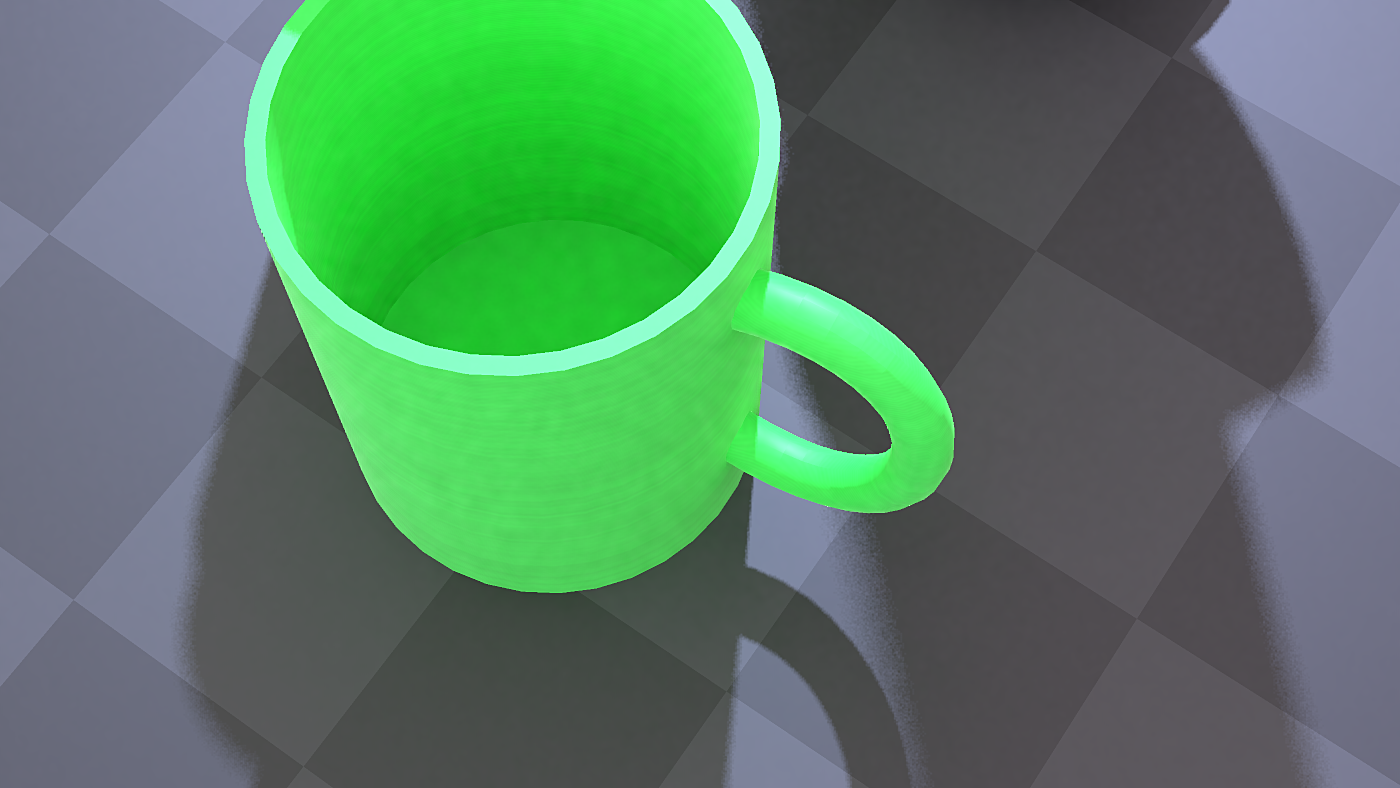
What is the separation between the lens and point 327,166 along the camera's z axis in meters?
0.33

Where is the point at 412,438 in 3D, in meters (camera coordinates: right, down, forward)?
(-0.044, 0.007, 0.315)

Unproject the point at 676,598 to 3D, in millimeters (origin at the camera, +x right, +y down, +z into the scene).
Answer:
(-4, 37, 375)

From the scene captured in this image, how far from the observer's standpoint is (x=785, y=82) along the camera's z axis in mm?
417

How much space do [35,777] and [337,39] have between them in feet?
0.47

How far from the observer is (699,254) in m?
0.39

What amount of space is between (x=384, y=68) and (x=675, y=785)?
0.13m

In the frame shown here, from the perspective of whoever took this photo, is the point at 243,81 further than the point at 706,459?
Yes

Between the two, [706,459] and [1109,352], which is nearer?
[706,459]

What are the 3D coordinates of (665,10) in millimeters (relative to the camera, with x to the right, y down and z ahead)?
(-5, -60, 320)

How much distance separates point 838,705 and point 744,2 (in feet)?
0.49

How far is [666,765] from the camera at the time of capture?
36.3cm

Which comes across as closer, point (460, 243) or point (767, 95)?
point (767, 95)

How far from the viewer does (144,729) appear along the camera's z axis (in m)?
0.36

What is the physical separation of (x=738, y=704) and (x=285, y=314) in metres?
0.12

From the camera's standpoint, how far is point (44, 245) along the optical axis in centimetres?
40.2

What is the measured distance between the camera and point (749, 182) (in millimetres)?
327

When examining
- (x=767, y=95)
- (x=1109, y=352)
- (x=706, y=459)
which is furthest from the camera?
(x=1109, y=352)

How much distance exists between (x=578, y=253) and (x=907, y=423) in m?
0.11

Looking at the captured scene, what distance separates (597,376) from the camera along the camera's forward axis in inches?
11.36

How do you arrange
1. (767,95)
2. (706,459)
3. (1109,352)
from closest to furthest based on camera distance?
(767,95), (706,459), (1109,352)

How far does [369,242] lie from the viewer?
14.45 inches

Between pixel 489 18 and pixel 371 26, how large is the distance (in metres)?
0.02
